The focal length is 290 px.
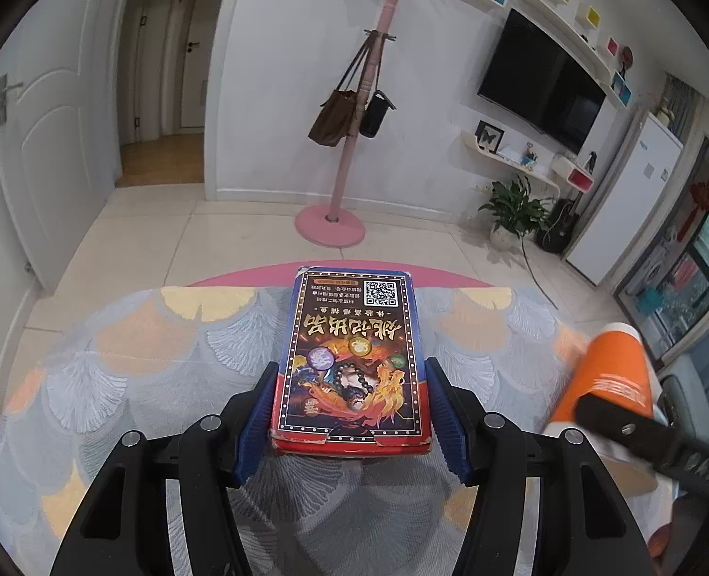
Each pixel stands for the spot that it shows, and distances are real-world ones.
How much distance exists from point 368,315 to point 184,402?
96 mm

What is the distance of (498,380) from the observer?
0.16 metres

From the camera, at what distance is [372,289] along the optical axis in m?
0.14

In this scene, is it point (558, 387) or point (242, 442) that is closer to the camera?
point (242, 442)

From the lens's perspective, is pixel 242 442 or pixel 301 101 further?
pixel 301 101

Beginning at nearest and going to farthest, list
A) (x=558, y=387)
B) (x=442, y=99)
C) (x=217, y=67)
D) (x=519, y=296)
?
1. (x=558, y=387)
2. (x=519, y=296)
3. (x=217, y=67)
4. (x=442, y=99)

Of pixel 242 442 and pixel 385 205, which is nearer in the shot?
pixel 242 442

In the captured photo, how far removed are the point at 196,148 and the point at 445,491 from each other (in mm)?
2562

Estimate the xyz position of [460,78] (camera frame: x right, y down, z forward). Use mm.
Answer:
(561, -1120, 1155)

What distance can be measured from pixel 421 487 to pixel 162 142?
293.9 centimetres

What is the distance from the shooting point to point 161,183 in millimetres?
1487

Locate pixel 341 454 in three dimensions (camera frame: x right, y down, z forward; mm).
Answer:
(-5, 60, 91)

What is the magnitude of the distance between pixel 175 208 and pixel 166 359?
1.58 metres

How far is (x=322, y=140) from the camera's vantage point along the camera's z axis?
1046 millimetres

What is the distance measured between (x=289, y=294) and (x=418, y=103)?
1.51 meters

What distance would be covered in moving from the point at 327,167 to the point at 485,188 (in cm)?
106.3

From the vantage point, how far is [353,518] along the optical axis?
93mm

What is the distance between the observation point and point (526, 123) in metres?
1.37

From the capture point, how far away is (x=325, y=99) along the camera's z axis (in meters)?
1.17

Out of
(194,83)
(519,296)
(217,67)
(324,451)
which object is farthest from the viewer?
(194,83)

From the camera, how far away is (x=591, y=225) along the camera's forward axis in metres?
1.82

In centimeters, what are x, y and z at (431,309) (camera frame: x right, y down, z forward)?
(5.0, 1.4, 18.3)

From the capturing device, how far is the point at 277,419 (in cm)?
9.5
